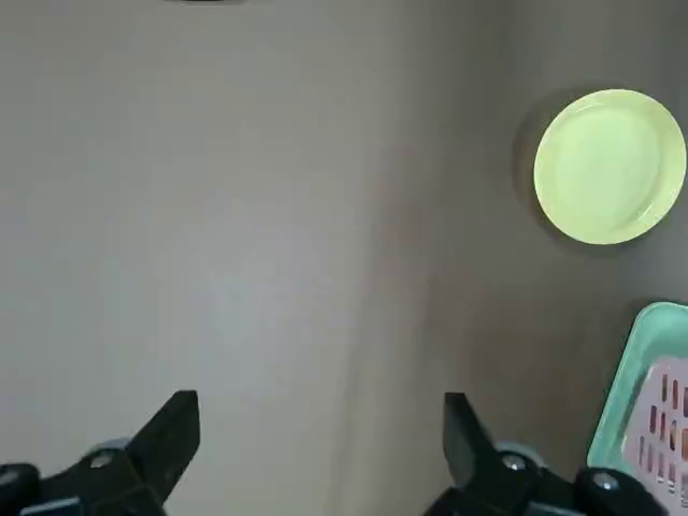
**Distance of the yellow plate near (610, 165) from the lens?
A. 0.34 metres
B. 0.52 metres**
B. 0.52 metres

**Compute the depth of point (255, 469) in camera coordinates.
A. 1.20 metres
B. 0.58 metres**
B. 0.58 metres

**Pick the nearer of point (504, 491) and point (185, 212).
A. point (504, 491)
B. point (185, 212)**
A. point (504, 491)

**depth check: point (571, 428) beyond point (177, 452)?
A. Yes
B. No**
A. Yes

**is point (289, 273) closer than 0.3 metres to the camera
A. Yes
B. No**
B. No

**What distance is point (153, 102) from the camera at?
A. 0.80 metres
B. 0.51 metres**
B. 0.51 metres

